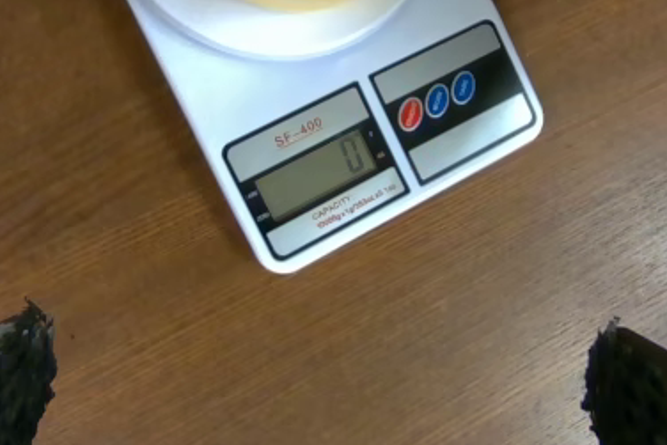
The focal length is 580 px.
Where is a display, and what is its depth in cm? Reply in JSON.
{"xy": [339, 160], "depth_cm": 25.6}
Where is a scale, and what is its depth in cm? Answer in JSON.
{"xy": [355, 101], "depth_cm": 25.8}
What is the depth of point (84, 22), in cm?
26.6
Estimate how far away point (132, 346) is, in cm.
24.9
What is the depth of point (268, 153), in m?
0.25
